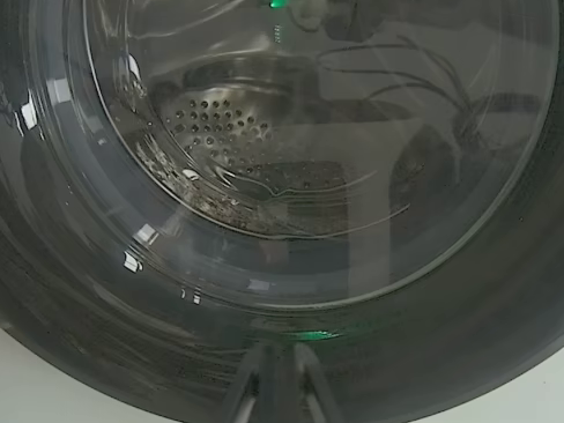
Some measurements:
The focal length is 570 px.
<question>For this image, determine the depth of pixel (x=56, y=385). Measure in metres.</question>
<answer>Close to 0.455 m.</answer>
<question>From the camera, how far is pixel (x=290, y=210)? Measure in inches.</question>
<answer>16.0 in from the camera.</answer>
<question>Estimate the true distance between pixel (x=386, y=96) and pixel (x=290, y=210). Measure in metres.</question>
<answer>Somewhere around 0.102 m.</answer>
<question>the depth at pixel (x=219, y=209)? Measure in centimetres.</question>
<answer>Somewhere near 41.2 cm.</answer>
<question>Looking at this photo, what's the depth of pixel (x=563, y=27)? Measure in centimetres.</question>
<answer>Pixel (x=563, y=27) sits about 30.9 cm away.</answer>
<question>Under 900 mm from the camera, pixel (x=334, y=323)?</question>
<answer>Yes.</answer>
